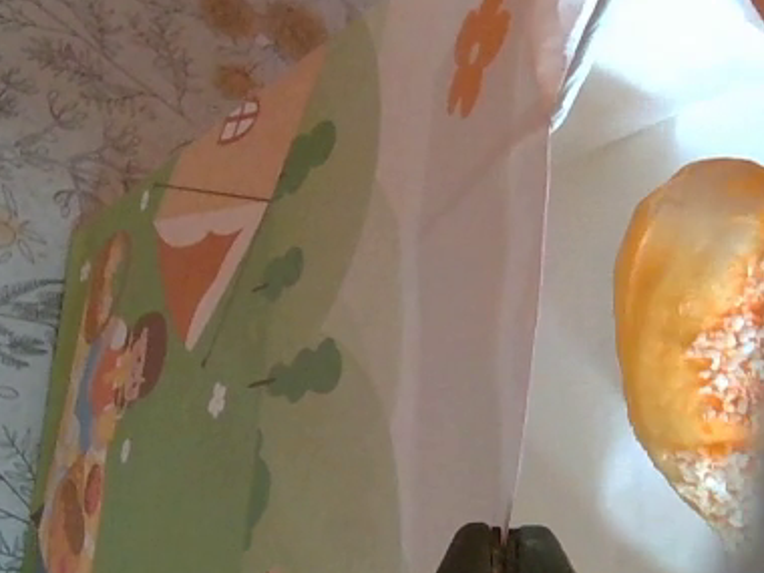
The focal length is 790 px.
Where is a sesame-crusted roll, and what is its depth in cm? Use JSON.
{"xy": [718, 324], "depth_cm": 13.0}
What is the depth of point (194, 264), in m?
0.22
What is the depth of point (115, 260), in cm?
26.9
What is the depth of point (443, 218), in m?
0.14
